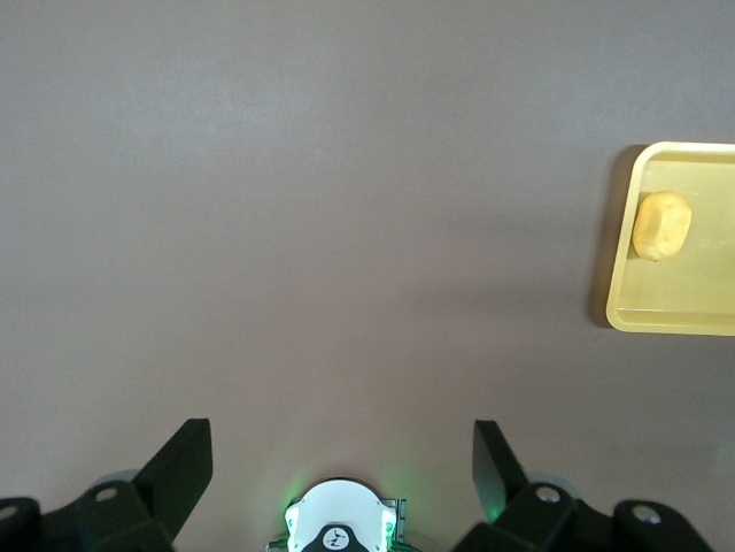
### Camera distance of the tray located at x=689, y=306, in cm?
approx. 64.2 cm

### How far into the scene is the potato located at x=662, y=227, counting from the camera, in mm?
approx. 584 mm

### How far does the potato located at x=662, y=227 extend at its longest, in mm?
approx. 92 mm

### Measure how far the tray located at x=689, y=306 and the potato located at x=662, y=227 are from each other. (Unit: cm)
approx. 14.6 cm

